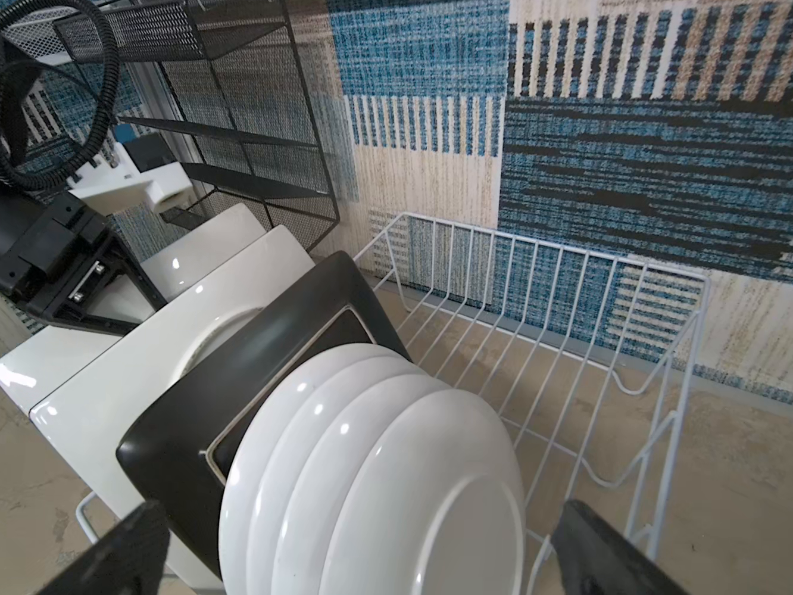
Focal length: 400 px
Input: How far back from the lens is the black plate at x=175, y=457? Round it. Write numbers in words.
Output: twenty-two centimetres
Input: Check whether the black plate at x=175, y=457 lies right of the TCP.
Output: no
